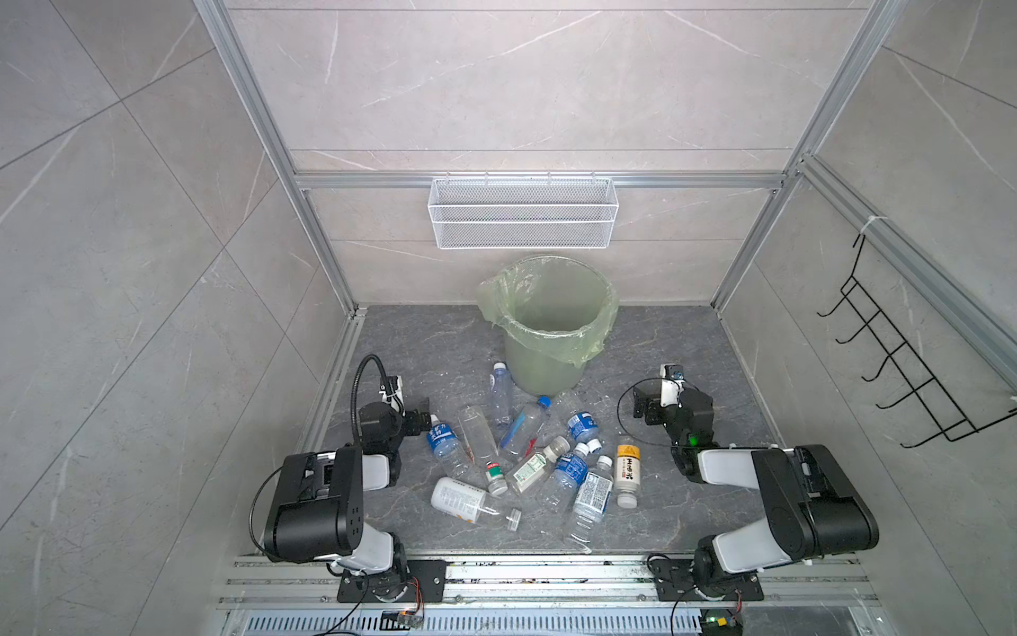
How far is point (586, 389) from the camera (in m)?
1.036
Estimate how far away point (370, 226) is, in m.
1.053
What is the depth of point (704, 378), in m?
1.065
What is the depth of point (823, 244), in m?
0.864
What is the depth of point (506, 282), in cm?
90.2
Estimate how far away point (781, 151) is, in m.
0.896
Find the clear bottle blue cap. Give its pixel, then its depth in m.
(527, 421), 0.957 m
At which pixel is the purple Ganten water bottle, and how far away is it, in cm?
(501, 385), 102.8 cm
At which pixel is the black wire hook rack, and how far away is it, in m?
(870, 316), 0.739 m
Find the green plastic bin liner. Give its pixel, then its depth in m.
(560, 305), 1.045 m
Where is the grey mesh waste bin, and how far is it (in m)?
(539, 372), 0.872 m
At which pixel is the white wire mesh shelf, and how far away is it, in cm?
(519, 218), 95.3 cm
